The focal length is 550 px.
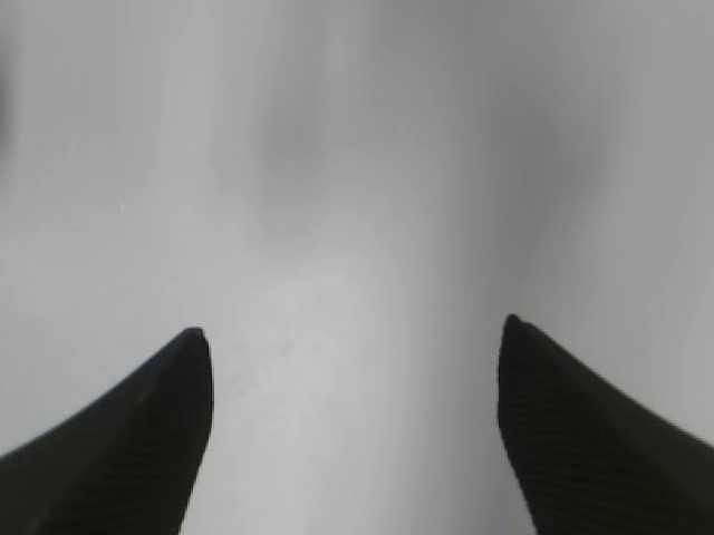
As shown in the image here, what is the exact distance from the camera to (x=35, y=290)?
0.229 meters

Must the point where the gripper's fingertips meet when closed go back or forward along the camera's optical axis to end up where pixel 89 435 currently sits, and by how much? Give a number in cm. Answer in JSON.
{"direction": "back", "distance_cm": 4.3}

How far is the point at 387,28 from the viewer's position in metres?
0.213

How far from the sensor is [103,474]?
71 mm

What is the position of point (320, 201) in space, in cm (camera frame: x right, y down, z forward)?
(-1.6, -1.9, 22.4)

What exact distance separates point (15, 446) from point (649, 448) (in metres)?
0.260

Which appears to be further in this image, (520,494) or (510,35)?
(520,494)

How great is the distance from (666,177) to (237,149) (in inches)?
6.85

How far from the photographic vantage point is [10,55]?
0.700 feet

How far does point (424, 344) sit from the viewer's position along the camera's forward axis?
235 mm

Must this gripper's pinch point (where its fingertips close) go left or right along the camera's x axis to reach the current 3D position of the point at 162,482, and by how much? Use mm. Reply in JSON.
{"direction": "left", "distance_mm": 32}

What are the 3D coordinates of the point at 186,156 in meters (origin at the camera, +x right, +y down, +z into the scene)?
(-0.069, -0.036, 0.221)

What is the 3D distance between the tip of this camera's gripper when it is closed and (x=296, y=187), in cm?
11.6

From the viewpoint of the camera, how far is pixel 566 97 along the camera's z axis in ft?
0.715

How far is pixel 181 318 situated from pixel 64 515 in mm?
176

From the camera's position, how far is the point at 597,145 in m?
0.221

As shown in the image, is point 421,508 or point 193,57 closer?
point 193,57

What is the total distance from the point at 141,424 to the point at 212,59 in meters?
0.166

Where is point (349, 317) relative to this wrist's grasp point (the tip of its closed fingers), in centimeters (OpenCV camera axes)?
(-0.3, 0.4, 11.1)

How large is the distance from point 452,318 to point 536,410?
13.3 centimetres

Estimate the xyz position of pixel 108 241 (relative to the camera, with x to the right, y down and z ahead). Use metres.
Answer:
(-0.103, -0.002, 0.226)

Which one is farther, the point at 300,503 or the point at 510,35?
the point at 300,503

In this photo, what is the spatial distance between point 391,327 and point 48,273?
0.144m

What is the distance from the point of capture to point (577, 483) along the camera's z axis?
0.279ft

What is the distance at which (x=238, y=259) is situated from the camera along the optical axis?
0.228 m
